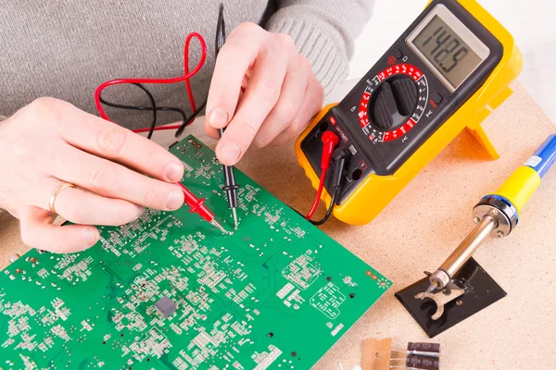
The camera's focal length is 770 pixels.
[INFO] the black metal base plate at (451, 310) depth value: 535 mm
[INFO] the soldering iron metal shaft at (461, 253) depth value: 541 mm
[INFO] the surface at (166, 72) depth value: 686 mm
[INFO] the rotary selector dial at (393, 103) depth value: 558 mm
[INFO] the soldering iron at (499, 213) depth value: 557 mm
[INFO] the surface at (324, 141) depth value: 581 mm
